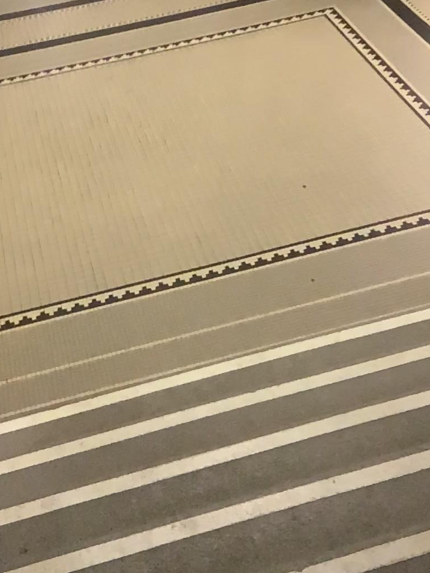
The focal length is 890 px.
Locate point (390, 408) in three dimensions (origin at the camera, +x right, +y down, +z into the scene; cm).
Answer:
(55, 38, 286)

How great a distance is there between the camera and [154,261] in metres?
4.21

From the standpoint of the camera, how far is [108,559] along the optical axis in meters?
2.34

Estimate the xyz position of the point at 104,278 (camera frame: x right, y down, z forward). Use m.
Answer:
(-0.52, -0.04, 4.15)

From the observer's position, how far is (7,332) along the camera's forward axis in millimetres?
3944

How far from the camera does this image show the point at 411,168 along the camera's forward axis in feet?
14.9

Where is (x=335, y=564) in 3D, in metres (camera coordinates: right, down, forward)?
(0.28, 0.63, 2.11)

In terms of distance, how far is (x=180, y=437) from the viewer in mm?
2972

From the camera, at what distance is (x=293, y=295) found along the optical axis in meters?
3.97

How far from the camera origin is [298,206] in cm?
442

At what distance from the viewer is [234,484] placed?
2627mm

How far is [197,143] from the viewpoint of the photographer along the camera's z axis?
493cm
